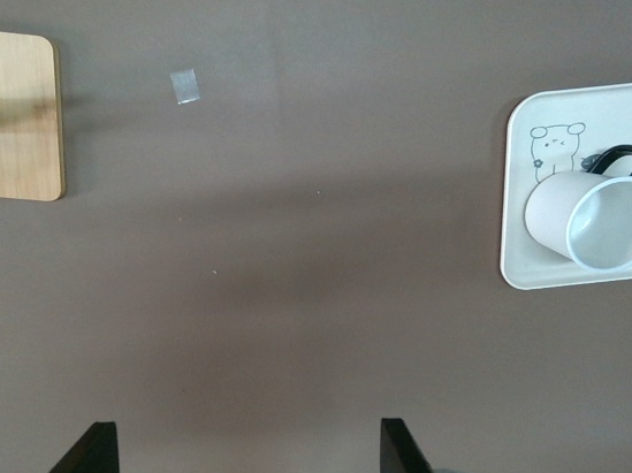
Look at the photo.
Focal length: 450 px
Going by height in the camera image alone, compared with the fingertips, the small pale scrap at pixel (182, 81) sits higher.
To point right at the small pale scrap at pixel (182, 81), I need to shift 89 mm to the left and 218 mm up.
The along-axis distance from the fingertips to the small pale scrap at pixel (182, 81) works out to 303 mm.
